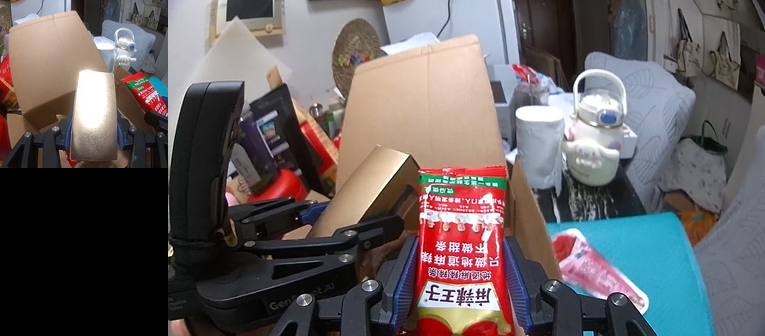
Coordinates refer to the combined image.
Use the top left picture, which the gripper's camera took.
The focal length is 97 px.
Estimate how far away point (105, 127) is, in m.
0.082
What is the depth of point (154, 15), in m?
1.482
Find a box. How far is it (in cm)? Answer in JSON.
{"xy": [94, 116], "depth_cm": 8.7}
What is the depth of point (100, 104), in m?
0.093
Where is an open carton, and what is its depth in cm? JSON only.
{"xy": [49, 66], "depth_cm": 18.9}
